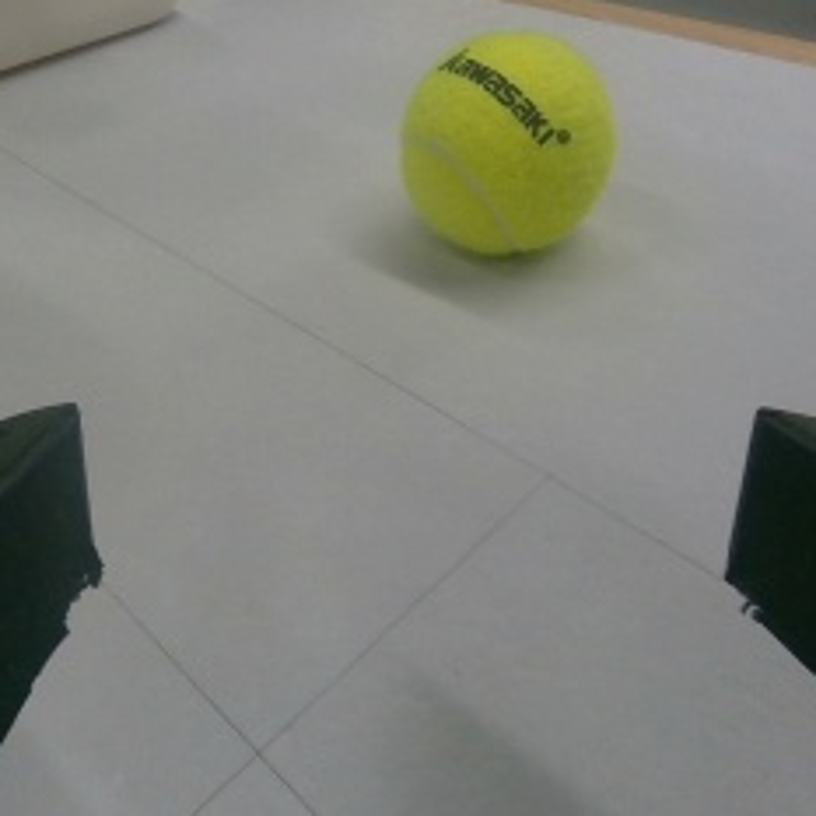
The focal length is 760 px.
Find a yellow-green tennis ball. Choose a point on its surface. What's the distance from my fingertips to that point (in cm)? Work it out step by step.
Where the fingertips would meet: pixel (398, 450), depth ~ 11.2 cm
Yellow-green tennis ball: pixel (506, 127), depth ~ 21.2 cm
Forward = object depth - fingertip depth = 21.2 - 11.2 = 10.0 cm
Right of the fingertips ~ 3.8 cm
Down from the fingertips ~ -8.4 cm
Total distance = sqrt(forward**2 + right**2 + down**2) = sqrt(10.0**2 + 3.8**2 + (-8.4)**2) = 13.6 cm
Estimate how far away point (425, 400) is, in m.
0.208
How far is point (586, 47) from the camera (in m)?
0.394
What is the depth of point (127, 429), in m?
0.206
